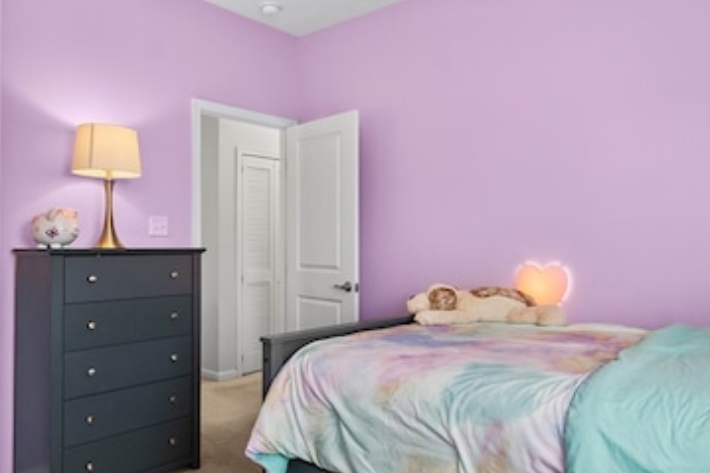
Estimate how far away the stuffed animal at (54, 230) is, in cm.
292.8
